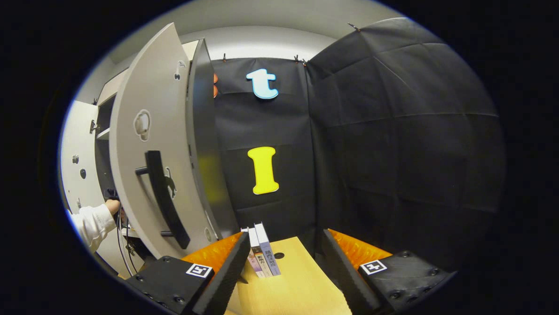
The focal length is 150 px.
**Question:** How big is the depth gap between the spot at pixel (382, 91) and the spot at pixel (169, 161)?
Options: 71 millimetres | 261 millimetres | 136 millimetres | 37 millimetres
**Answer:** 261 millimetres

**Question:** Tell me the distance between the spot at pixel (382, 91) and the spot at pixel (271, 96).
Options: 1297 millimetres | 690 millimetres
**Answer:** 690 millimetres

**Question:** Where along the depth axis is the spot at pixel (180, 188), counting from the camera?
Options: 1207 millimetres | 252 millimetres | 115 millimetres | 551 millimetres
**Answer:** 252 millimetres

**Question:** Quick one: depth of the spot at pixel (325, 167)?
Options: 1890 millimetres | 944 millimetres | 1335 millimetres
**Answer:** 944 millimetres

